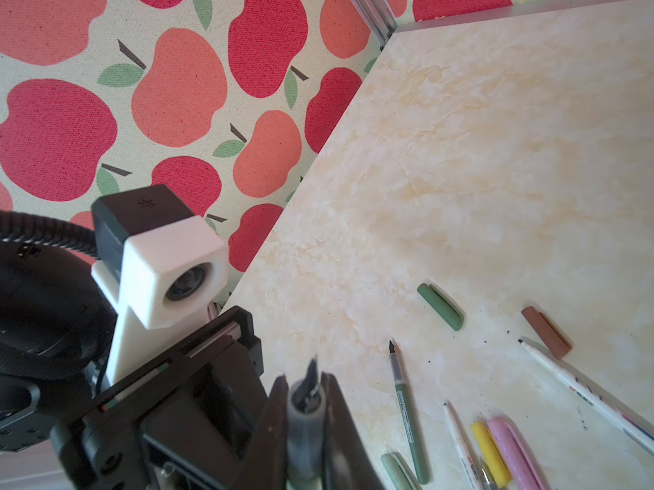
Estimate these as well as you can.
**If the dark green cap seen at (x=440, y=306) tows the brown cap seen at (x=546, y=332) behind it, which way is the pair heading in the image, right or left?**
Left.

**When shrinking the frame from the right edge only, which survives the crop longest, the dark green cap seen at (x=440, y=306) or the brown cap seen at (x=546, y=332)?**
The dark green cap.

